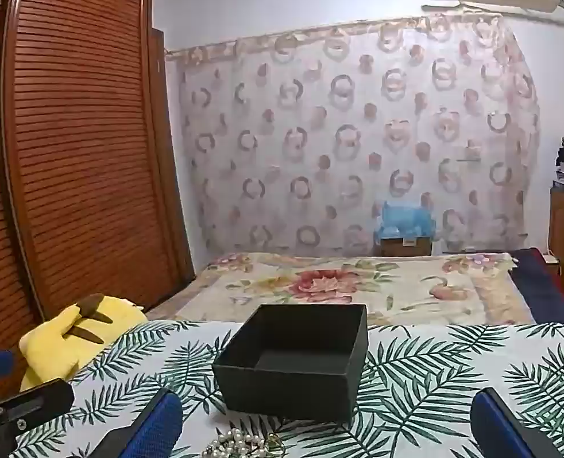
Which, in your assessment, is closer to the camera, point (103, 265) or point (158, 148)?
point (103, 265)

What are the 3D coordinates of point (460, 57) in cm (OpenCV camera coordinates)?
(101.9, -110.5, 178.3)

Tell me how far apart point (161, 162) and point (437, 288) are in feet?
3.985

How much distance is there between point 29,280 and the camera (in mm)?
816

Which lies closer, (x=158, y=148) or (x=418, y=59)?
(x=158, y=148)

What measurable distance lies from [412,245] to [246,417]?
5.847ft

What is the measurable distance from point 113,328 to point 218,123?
181.9cm

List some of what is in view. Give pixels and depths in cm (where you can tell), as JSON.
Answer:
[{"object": "floral bed", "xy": [358, 283], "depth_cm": 126.7}, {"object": "slatted wooden wardrobe", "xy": [42, 137], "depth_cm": 86.4}, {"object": "ring-patterned curtain", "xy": [358, 137]}]

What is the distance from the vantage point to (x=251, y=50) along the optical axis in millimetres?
2144

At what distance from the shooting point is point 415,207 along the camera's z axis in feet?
6.825

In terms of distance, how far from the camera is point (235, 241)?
246.6 cm

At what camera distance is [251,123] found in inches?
88.60

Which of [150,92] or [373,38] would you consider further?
[373,38]

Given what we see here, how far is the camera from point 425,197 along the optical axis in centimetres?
205.6

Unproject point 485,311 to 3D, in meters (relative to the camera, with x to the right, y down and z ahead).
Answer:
(0.607, 0.230, 0.915)

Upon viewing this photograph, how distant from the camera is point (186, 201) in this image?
2497 millimetres

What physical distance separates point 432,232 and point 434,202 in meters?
0.204

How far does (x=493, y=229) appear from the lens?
1.908 meters
